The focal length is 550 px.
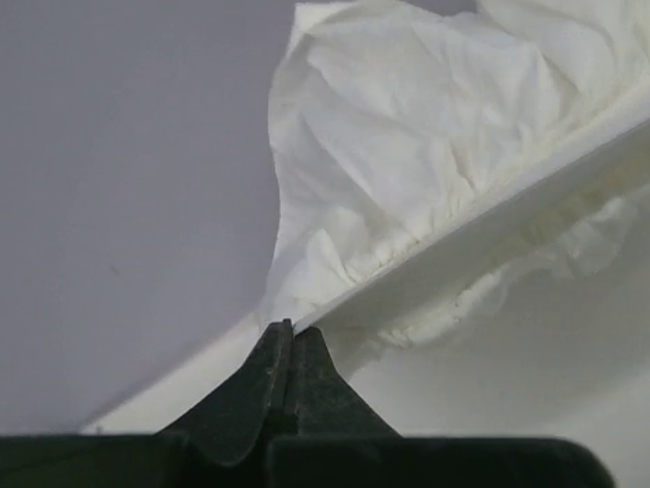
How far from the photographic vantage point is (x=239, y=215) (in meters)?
0.476

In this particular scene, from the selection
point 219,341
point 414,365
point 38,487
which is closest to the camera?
point 38,487

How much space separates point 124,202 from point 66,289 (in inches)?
3.82

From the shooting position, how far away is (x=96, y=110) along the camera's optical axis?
1.167 feet

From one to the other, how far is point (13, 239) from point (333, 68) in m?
0.284

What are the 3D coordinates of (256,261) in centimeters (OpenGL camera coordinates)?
(-6.6, -1.7, -52.6)

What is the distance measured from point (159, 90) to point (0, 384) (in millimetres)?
318

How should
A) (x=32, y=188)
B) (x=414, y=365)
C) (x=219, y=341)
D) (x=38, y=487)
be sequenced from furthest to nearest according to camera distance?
1. (x=219, y=341)
2. (x=414, y=365)
3. (x=32, y=188)
4. (x=38, y=487)

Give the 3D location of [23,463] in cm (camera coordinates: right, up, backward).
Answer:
(-1.8, -1.3, -3.2)

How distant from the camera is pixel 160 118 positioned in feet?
1.252

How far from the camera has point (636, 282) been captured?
406 millimetres

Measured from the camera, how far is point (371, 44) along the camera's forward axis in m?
0.239

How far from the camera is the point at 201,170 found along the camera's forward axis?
0.427 m

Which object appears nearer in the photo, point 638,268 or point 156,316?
point 638,268

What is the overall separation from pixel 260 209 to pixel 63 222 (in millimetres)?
159

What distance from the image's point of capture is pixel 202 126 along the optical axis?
1.316ft

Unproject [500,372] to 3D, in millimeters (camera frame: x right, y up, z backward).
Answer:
(135, -99, -418)

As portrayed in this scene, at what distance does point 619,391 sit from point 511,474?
0.407 m

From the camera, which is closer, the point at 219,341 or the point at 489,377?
the point at 489,377

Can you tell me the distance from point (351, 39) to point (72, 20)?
0.574 ft

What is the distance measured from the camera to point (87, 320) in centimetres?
48.0

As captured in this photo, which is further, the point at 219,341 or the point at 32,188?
the point at 219,341

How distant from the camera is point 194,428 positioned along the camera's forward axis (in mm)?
78
